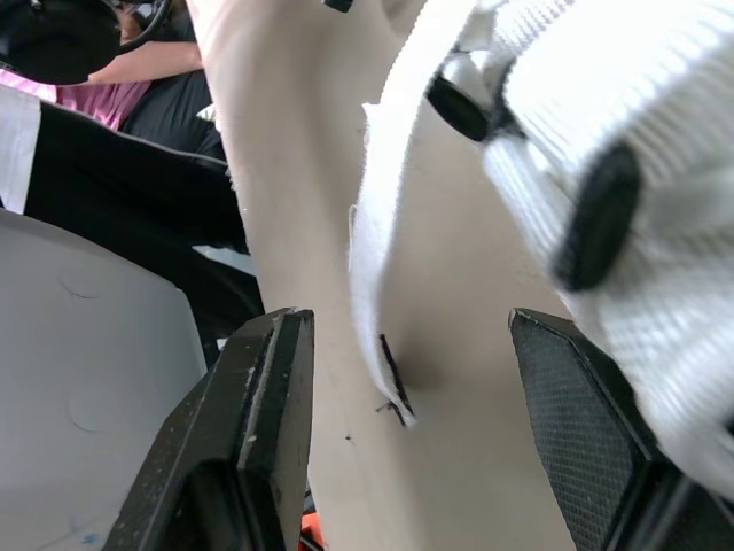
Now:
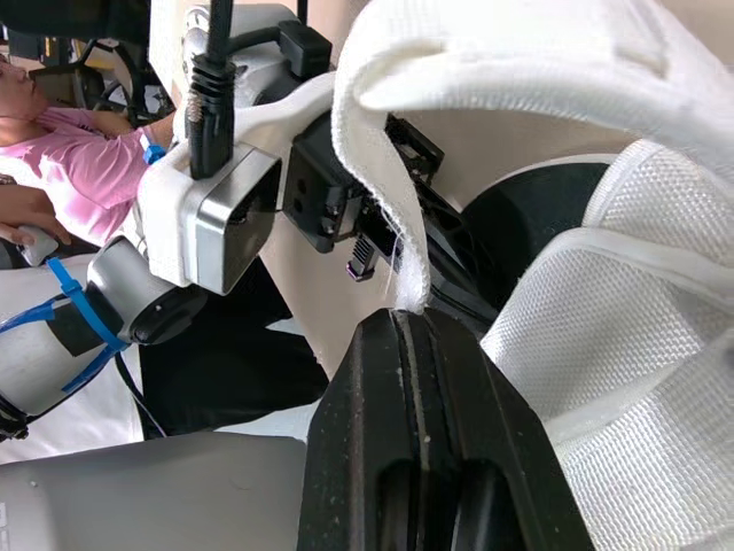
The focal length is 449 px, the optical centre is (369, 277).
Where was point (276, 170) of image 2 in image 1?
out of view
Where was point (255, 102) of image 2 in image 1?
out of view
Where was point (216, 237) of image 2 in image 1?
out of view
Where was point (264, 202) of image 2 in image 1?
out of view
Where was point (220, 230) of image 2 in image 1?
out of view
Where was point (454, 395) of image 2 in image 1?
on the gripper
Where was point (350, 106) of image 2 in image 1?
moved
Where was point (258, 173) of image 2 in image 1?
out of view
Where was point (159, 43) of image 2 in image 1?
out of view
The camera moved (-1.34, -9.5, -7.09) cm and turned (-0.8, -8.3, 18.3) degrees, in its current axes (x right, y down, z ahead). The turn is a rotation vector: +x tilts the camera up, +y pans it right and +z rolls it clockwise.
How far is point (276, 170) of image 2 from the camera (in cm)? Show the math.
Match in image 1: out of view, so can't triangulate
Estimated depth ≈ 16.2 cm
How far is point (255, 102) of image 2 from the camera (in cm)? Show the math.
Match in image 1: out of view, so can't triangulate
Estimated depth ≈ 18.7 cm
